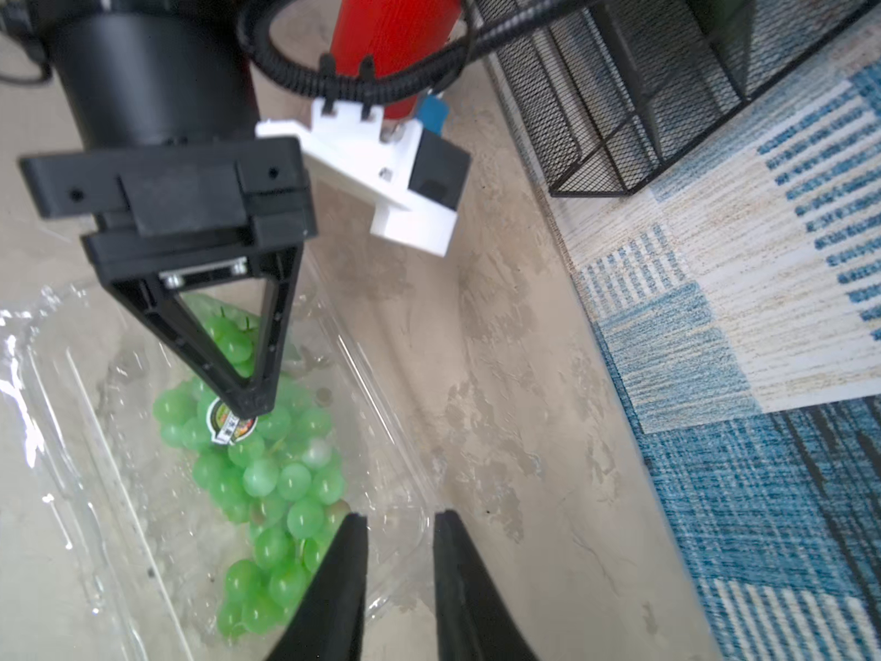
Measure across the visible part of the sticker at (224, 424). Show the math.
Real span ≈ 2.7 cm
Edges: (206, 414), (246, 437)
Span in pixels = √((246 - 206)² + (437 - 414)²) = 46 px
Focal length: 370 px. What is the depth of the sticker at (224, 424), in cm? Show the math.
Depth = focal length · real span / span in pixels = 370 · 2.7 / 46 = 21.7 cm
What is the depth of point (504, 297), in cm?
39.8
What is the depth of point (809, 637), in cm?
32.4
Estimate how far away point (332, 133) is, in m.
0.15
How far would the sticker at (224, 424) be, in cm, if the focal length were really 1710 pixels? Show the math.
Depth = focal length · real span / span in pixels = 1710 · 2.7 / 46 = 100.4 cm
